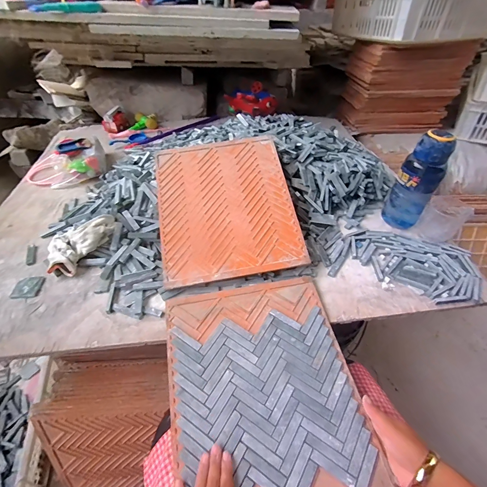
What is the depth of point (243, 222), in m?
0.629
